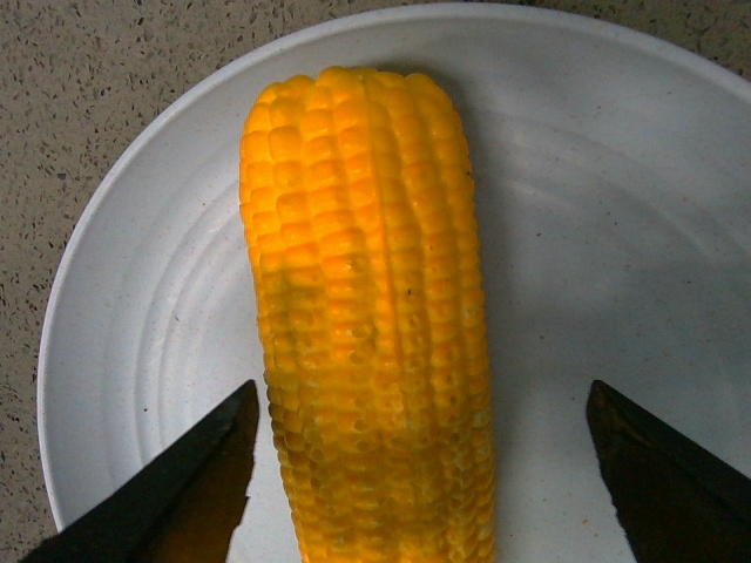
**My fingers need to get to the corn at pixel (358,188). Left or right, up or down, forward or back, by how much each? (in centimetres) Return JSON. Positive means left and down and forward.**
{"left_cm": 1.1, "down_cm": -4.4, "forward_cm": 0.4}

**How far do the fingertips need to slide left or right to match up with the plate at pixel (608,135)? (in centimetres) Return JSON. Count left as positive.**
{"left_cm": -4.3}

**How far vertically does the plate sit from the gripper's forward line, in the gripper's own frame? (in centimetres) Return JSON. Positive means down.**
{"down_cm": -4.8}

